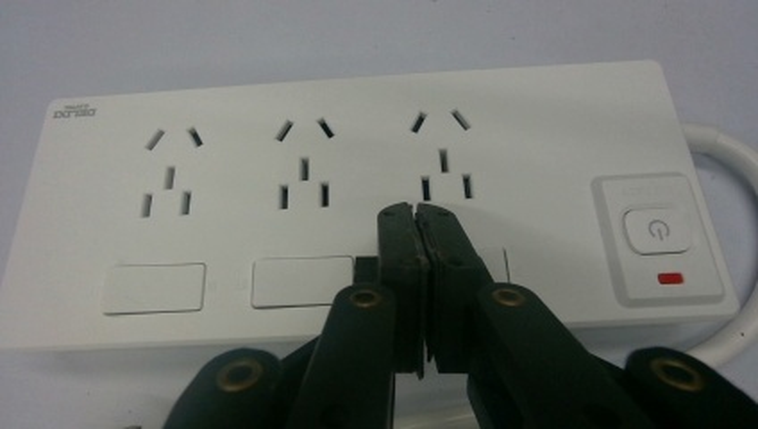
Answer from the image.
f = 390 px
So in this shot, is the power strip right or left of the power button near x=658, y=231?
Left
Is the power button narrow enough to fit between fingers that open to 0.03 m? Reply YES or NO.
YES
